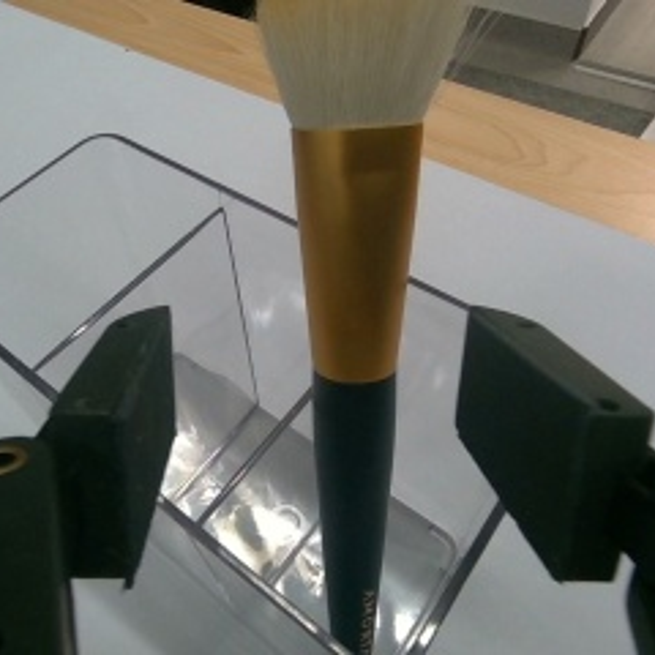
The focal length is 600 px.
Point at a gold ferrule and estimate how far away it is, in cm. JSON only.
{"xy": [356, 165], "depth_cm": 7.3}
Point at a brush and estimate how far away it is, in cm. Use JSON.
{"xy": [358, 53], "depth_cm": 6.5}
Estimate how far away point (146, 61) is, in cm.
37.2
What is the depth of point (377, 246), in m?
0.09
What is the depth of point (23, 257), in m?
0.15
